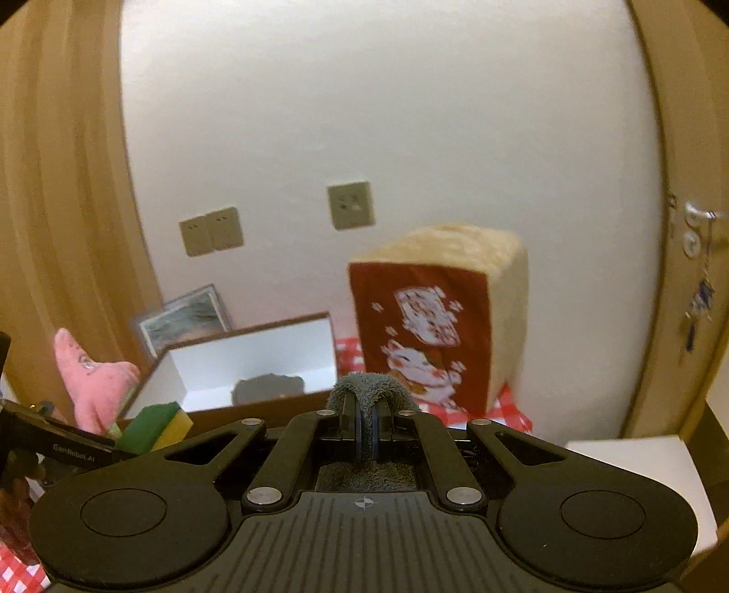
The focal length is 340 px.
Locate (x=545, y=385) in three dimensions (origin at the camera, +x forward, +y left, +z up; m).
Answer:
(0.753, -0.451, -0.176)

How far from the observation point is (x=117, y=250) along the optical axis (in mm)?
658

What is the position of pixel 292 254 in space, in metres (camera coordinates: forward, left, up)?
(0.718, 0.156, 0.131)

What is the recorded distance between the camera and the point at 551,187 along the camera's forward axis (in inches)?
22.49

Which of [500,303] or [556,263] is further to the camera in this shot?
[556,263]

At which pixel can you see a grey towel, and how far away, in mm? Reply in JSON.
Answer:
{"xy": [369, 388], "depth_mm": 119}

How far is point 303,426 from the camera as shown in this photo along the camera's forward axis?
0.088 metres

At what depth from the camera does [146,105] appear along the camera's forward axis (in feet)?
1.983

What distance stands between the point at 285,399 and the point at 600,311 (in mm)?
702

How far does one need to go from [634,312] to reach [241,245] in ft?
3.113

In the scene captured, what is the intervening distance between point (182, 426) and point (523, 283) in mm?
496

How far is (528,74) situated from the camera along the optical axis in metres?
0.484

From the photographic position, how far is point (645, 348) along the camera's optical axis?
0.666 meters

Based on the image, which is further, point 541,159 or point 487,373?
point 541,159

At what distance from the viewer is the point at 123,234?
2.220ft

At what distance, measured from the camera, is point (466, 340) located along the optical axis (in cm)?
41.7

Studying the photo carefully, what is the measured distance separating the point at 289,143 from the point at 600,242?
2.263ft

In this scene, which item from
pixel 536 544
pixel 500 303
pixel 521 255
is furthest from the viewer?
pixel 521 255
